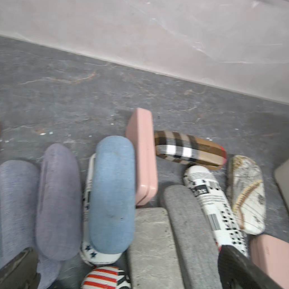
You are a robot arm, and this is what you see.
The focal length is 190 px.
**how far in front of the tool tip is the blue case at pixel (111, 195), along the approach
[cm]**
14.1 cm

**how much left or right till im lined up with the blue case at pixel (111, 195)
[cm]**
2.3 cm left

